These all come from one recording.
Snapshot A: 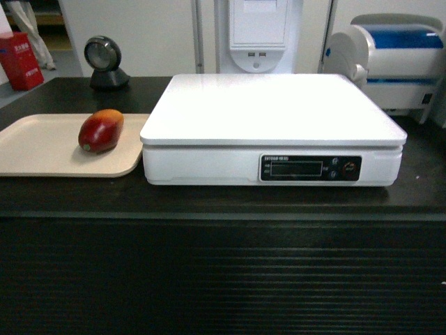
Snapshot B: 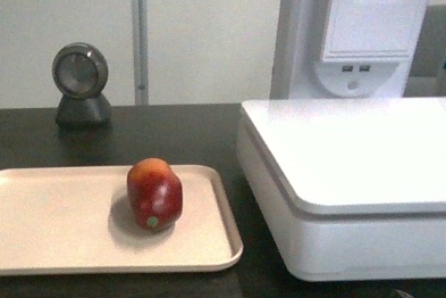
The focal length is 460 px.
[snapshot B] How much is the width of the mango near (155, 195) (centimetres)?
approximately 5.9 cm

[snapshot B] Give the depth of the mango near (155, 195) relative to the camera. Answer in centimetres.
approximately 46.1 cm

